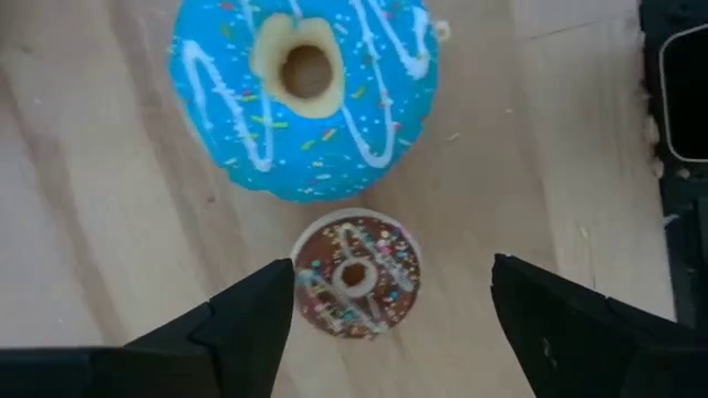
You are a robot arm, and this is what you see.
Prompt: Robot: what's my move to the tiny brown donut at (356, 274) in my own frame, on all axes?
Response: 10 millimetres to the left, 15 millimetres down, 19 millimetres forward

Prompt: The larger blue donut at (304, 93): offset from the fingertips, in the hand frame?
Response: 27 millimetres to the left, 49 millimetres up, 26 millimetres forward

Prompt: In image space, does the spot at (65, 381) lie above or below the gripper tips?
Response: below

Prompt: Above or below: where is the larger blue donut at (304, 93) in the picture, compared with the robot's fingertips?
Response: above

